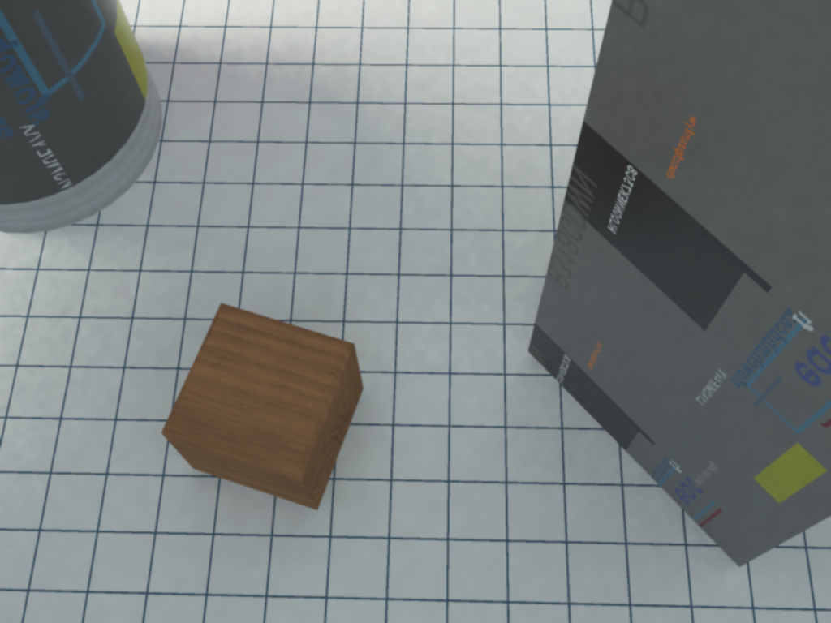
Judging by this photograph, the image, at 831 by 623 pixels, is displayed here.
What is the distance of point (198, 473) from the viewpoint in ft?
0.736

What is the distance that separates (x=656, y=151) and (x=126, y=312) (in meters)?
0.154

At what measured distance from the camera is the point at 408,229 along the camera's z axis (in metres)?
0.251

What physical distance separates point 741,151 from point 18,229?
19.6cm

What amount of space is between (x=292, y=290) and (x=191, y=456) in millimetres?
54

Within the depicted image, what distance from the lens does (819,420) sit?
0.481ft

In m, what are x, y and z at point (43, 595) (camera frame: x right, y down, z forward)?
(-0.084, 0.064, 0.213)

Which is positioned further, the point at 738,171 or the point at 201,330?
the point at 201,330

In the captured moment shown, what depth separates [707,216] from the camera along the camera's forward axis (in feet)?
0.448

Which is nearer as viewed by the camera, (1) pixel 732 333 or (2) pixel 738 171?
(2) pixel 738 171

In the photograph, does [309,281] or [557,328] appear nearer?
[557,328]

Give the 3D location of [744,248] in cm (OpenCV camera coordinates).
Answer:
(4.7, -0.9, 13.4)

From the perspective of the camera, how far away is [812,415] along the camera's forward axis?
0.483 ft

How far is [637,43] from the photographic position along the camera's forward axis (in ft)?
0.408

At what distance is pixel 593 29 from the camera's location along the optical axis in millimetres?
277

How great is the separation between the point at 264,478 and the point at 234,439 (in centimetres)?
1.5

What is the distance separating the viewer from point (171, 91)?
0.888ft

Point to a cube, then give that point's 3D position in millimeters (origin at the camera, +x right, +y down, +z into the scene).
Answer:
[266, 405], at (-31, 20, 198)
